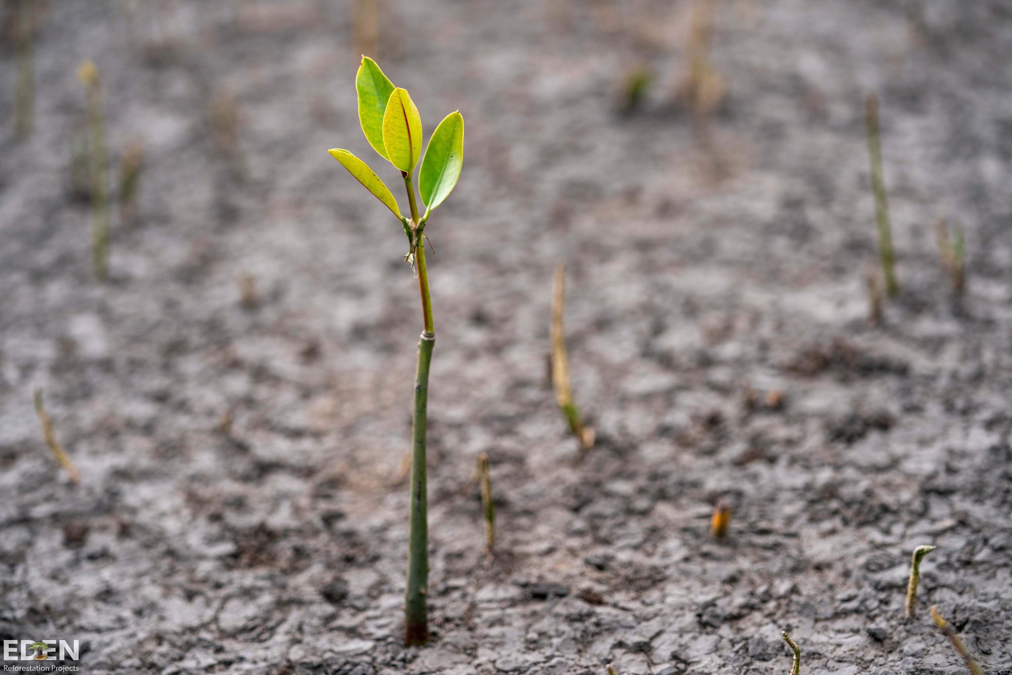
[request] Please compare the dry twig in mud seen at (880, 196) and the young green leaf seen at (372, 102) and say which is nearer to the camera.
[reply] the young green leaf
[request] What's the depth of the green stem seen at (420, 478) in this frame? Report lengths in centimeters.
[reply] 54.8 centimeters
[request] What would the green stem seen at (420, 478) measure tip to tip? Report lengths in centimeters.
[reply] 29.7 centimeters
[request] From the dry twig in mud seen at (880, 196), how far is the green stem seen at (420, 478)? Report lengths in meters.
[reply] 0.538 meters
